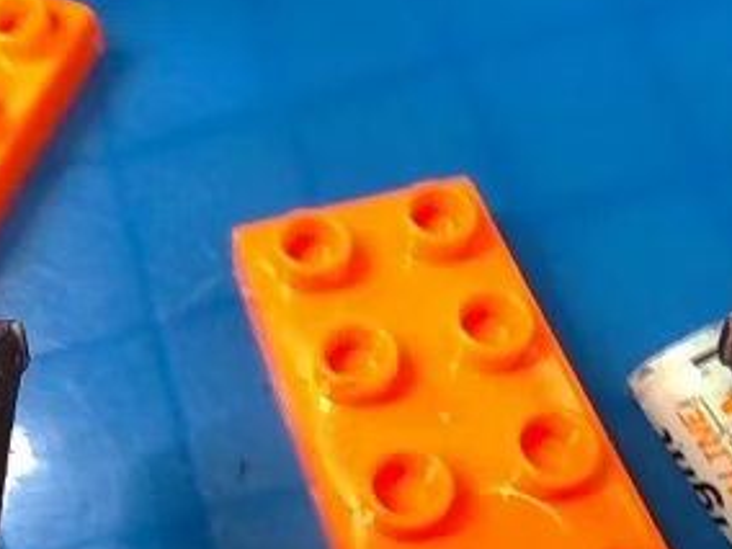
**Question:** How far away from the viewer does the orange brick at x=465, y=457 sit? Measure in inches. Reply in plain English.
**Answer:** About 4.4 inches.

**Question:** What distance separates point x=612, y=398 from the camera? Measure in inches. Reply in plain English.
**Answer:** Its depth is about 5.1 inches.

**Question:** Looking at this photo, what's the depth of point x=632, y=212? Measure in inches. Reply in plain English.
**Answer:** Its depth is about 5.5 inches.

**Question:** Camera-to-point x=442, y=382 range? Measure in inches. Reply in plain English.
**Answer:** Point x=442, y=382 sits about 4.6 inches away.

